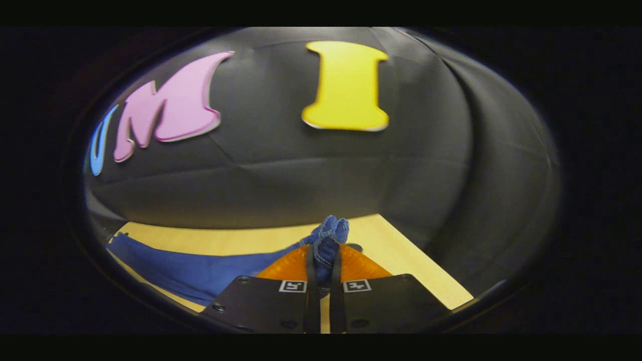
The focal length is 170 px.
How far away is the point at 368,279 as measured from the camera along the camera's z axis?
69 millimetres

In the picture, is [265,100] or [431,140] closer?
[265,100]

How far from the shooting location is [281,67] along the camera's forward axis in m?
0.20

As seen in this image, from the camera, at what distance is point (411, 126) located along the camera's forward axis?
0.32m

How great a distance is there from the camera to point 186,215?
0.30m

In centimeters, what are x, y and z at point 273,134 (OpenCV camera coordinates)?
(-8.8, -10.4, 26.8)

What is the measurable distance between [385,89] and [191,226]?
62.2 centimetres

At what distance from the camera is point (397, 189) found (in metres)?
0.40

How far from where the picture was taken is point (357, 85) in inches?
9.82

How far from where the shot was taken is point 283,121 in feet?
0.85

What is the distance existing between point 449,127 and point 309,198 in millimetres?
460

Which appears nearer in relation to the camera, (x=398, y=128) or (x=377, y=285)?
(x=377, y=285)

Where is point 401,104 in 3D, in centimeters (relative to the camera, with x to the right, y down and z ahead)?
(18.0, -20.7, 28.7)

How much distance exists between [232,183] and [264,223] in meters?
0.14

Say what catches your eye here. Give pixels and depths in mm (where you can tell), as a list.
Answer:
- legs (200, 271)
- table (401, 250): 286 mm
- waist (330, 231)

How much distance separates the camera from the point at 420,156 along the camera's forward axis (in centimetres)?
36.0

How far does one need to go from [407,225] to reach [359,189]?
259 mm

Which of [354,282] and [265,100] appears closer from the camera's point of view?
[354,282]
